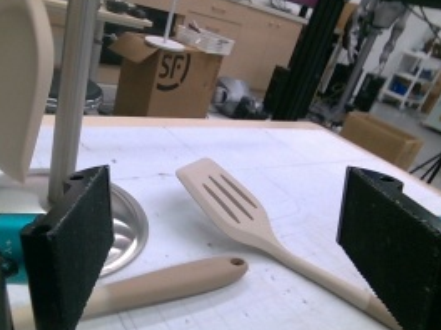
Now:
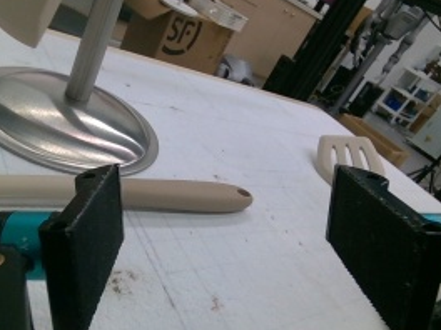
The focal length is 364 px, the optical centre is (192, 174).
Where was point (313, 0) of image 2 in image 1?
[296, 7]
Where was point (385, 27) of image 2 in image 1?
[372, 18]
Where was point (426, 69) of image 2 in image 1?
[425, 48]
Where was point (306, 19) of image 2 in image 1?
[292, 26]
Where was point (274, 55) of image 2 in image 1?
[269, 67]
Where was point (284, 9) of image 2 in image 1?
[269, 21]
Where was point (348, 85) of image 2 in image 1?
[348, 82]
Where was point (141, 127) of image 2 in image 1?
[128, 208]
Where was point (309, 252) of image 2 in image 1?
[315, 309]
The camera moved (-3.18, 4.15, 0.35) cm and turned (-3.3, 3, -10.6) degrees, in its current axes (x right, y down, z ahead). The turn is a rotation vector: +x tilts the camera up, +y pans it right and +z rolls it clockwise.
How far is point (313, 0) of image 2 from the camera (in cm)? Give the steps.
In image 1: (296, 7)
Lens distortion: small
Without the rotation = (296, 7) rotated by (3.3, -3, 10.6) degrees = (309, 5)
Parallax in y = 5 - 0 = 5 px, too small to triangulate
Depth by eye ≈ 347.4 cm
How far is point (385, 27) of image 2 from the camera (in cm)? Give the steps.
In image 1: (372, 18)
Lens distortion: small
Without the rotation = (372, 18) rotated by (3.3, -3, 10.6) degrees = (380, 32)
Parallax in x = 380 - 385 = -5 px, too small to triangulate
Depth by eye ≈ 311.8 cm
